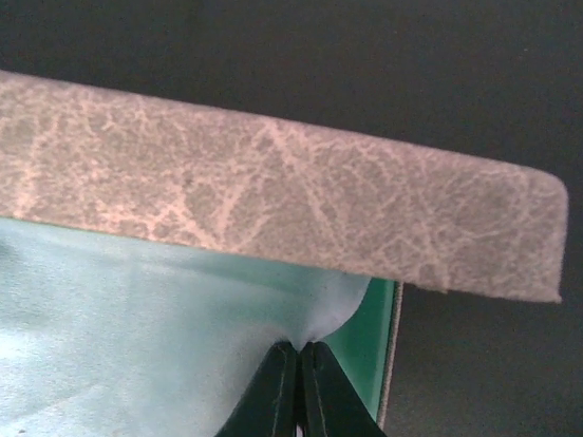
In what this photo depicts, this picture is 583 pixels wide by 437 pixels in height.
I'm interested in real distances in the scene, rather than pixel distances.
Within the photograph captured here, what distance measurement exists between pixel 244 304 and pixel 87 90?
0.058 meters

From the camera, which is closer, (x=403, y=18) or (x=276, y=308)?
(x=276, y=308)

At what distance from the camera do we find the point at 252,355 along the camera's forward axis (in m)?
0.094

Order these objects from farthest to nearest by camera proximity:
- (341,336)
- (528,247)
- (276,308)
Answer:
1. (341,336)
2. (276,308)
3. (528,247)

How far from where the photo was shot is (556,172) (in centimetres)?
13.9

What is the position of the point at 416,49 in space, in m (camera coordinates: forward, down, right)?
(0.139, -0.057, 0.042)

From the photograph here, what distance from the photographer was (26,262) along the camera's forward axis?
97 mm

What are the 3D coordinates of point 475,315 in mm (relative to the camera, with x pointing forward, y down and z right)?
(133, 31, 60)

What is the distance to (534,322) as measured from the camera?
134 mm

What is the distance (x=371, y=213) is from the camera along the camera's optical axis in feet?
0.164

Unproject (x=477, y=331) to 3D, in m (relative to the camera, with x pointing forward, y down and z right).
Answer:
(0.133, 0.037, 0.060)

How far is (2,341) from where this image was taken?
0.328ft

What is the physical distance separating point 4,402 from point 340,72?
13.6 centimetres

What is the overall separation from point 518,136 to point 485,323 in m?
0.063

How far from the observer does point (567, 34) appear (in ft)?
0.469

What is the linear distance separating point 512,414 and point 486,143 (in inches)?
3.48

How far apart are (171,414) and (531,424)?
11.3cm

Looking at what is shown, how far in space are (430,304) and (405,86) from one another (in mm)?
72

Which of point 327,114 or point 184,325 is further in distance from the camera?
point 327,114

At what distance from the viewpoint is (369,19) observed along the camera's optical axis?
13.9cm

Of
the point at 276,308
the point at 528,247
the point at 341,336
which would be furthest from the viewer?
the point at 341,336

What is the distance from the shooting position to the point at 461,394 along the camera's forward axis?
0.429 ft

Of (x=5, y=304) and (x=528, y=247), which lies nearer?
(x=528, y=247)
